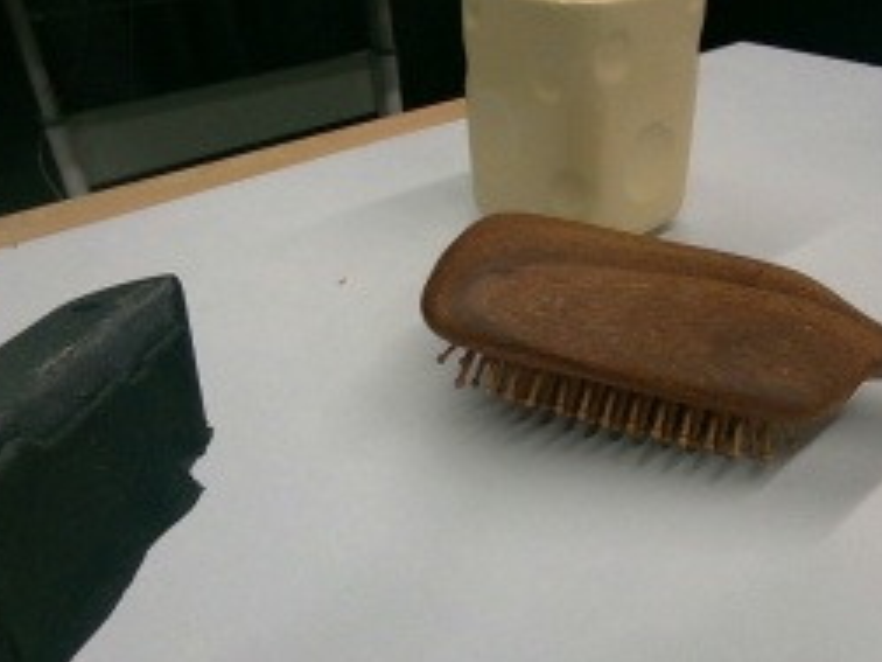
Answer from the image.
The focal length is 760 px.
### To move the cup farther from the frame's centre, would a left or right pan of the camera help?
left

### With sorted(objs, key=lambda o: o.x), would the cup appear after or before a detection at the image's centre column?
after

